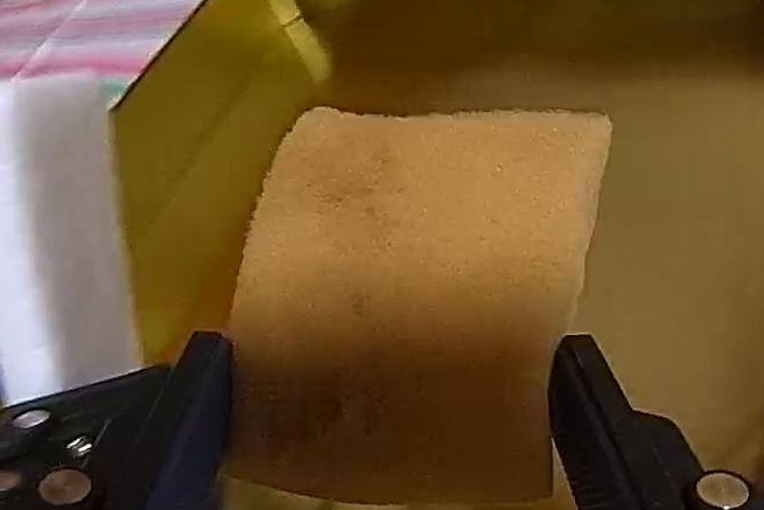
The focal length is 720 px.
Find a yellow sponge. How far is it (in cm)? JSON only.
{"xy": [425, 299], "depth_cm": 11.4}
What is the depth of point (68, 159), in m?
0.165
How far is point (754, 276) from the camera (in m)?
0.200
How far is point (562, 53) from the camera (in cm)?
30.0
